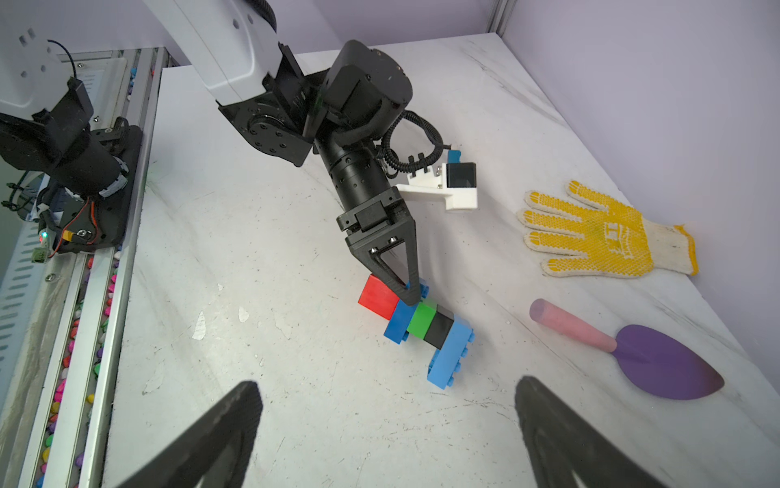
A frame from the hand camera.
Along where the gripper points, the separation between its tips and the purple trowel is 15.7 cm.
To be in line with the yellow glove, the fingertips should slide 32.1 cm right.
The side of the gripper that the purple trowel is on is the right.
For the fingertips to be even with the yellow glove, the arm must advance 28.5 cm.
